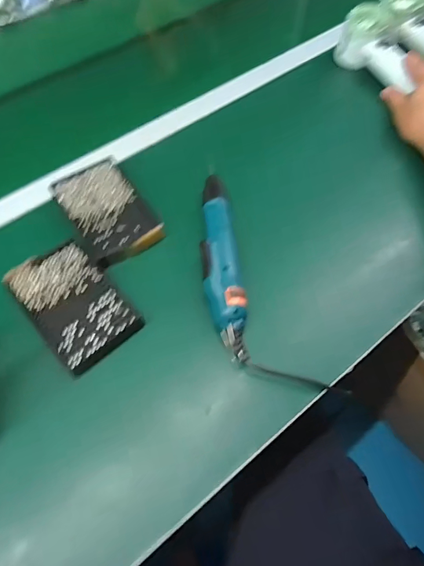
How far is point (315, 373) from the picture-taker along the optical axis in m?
0.53

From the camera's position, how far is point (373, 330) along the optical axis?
1.566ft

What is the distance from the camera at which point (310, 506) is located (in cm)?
51.1

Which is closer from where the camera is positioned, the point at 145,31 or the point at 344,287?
the point at 344,287

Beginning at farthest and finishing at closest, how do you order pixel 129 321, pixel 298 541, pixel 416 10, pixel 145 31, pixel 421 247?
pixel 145 31 > pixel 416 10 > pixel 298 541 > pixel 421 247 > pixel 129 321

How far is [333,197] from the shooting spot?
1.618 ft

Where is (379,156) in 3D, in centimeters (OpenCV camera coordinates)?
(21.4, -16.1, 46.7)

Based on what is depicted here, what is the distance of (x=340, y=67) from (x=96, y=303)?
0.56 meters

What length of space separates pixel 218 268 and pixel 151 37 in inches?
40.85

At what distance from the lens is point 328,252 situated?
1.685ft

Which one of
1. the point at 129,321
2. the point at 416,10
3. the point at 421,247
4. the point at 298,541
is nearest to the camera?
the point at 129,321

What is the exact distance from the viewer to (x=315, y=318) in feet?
1.75

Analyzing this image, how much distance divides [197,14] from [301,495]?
124.0cm

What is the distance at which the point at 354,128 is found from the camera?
48.8 centimetres

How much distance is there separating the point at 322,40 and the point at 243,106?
0.704 ft

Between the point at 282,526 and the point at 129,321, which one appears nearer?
the point at 129,321

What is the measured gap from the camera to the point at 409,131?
490 millimetres

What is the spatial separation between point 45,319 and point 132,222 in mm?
150

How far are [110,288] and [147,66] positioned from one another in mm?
1032

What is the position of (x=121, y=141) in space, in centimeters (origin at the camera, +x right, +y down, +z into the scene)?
(-13.8, -21.5, 55.5)

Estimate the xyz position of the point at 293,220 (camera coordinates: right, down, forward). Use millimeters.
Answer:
(121, -93, 539)

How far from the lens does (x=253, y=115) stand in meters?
0.53

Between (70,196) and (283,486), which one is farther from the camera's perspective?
(283,486)
